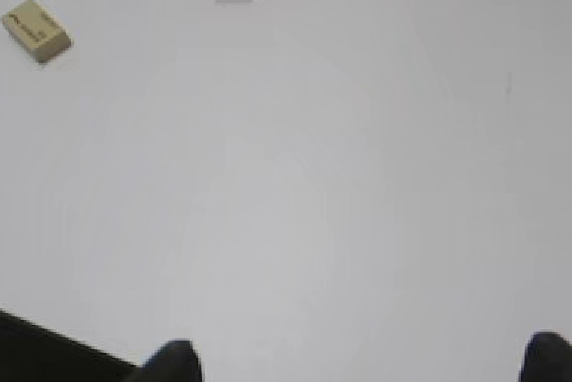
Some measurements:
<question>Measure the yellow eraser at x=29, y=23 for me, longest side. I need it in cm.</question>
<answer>3 cm</answer>
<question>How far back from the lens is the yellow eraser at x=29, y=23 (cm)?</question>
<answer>40 cm</answer>
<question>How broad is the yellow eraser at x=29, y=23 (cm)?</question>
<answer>2 cm</answer>
